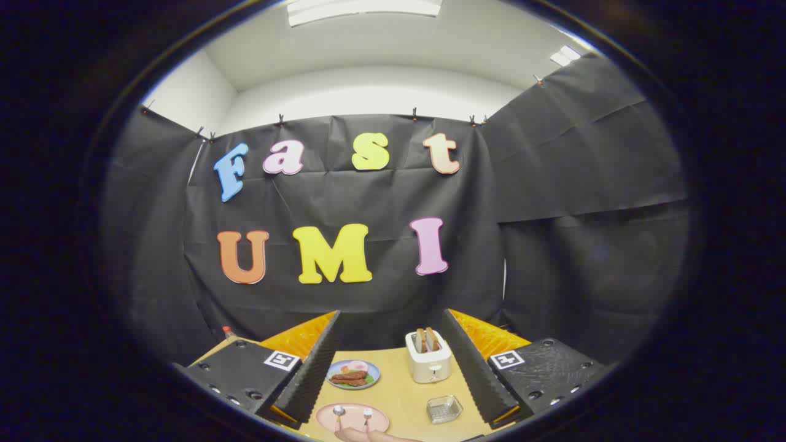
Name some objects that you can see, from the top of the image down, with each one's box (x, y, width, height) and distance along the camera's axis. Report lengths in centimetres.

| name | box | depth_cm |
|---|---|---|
| yellow letter | [351, 133, 38, 37] | 95.6 |
| orange letter | [423, 133, 37, 41] | 102.4 |
| pink letter | [263, 140, 41, 35] | 86.1 |
| pink letter | [410, 217, 38, 59] | 91.7 |
| yellow letter | [293, 223, 79, 61] | 85.8 |
| bread slice | [415, 328, 13, 25] | 53.5 |
| white toaster | [405, 330, 46, 53] | 42.7 |

